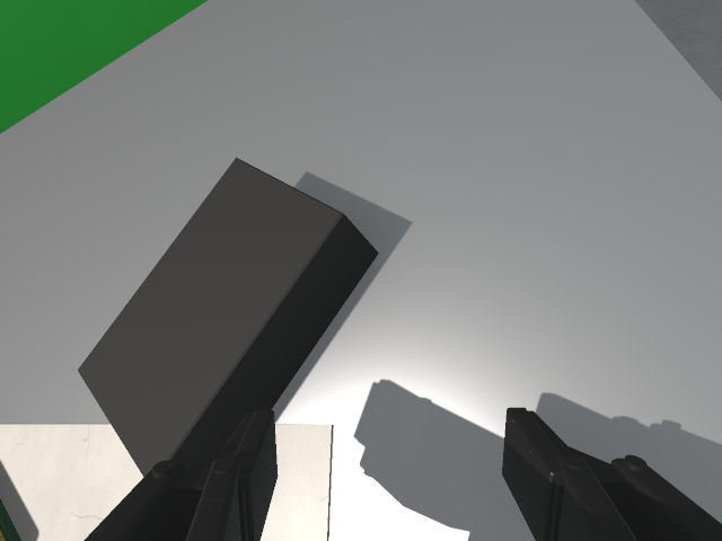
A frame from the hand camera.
Along the gripper's forward direction, how far do the fingertips have left to the box at (225, 317)? Use cm.
around 4.0 centimeters
Which of pixel (573, 103) and pixel (433, 224) is closer to the fingertips of the robot arm?
pixel (433, 224)
From the wrist camera view, how far is pixel (637, 298) from the fingertips? Use cm.
around 10.3 centimeters
Check whether the end effector's approach axis comes within 3 centimeters of the box at (225, 317). True or false?
false
